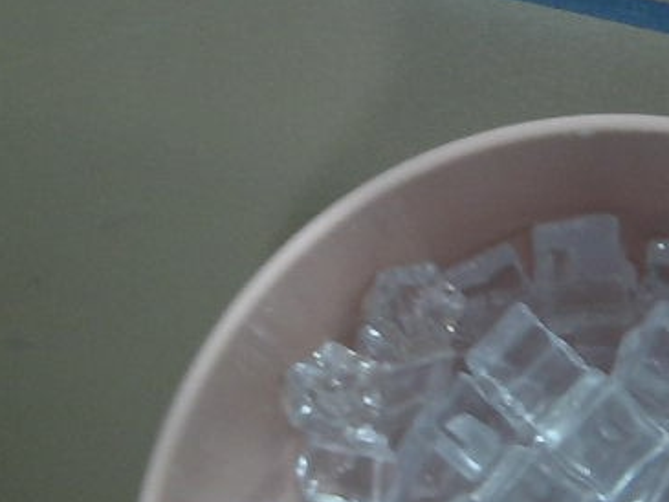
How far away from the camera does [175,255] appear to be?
29.4 centimetres

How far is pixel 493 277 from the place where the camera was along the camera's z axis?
0.757 ft

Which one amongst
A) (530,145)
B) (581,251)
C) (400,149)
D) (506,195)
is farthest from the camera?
(400,149)

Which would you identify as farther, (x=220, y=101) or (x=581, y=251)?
(x=220, y=101)

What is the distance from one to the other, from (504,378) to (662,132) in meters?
0.079

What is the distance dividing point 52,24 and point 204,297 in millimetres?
112

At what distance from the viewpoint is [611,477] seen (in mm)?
212

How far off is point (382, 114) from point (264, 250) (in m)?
0.061

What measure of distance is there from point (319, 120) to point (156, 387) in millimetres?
106

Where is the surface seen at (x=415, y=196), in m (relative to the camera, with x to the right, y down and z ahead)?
(0.019, -0.012, 0.194)

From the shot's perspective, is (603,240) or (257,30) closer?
(603,240)

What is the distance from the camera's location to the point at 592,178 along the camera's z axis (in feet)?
0.659

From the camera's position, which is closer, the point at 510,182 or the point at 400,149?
the point at 510,182

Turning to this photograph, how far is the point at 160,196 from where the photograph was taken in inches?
11.70

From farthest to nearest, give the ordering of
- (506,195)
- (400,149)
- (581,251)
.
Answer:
(400,149) > (581,251) > (506,195)

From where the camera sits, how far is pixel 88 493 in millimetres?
290

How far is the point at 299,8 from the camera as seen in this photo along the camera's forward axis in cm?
29.8

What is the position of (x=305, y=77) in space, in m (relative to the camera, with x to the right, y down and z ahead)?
(-0.010, -0.060, 0.295)

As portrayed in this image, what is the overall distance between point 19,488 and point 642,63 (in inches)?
9.98

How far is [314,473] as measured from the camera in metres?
0.229

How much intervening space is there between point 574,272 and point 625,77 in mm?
90

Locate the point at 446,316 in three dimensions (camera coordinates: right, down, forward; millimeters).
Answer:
(30, 18, 229)

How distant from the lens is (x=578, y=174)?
0.651 ft
